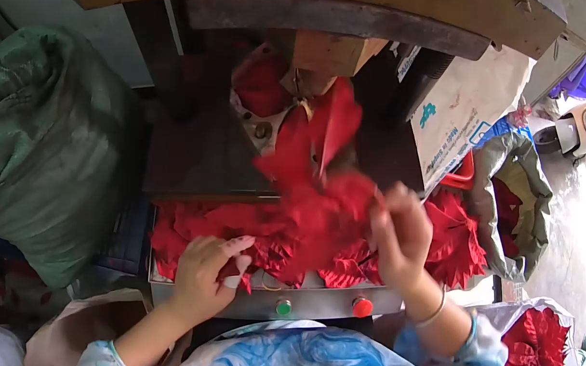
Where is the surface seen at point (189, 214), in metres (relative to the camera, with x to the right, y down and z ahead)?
(-0.187, 0.057, 0.508)

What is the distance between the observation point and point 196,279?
0.31 metres

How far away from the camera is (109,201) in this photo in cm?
49.3

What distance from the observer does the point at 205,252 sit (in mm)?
343

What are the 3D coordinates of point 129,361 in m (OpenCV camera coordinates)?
(-0.203, 0.232, 0.285)

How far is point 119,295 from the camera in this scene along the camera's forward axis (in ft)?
1.65

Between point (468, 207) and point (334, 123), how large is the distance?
54.5 centimetres

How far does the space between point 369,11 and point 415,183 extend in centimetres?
40.0

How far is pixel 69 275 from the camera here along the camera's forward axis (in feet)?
1.66

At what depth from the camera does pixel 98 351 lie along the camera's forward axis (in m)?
0.28

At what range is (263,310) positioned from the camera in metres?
0.53

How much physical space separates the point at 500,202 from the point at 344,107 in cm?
77.0

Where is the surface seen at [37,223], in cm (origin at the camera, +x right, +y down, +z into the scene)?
(-41.4, 6.5, 34.6)

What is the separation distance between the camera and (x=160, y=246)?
1.572 ft

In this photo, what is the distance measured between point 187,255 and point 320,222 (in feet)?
0.58

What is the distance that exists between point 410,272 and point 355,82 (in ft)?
1.07

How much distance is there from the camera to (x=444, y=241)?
52.9 centimetres
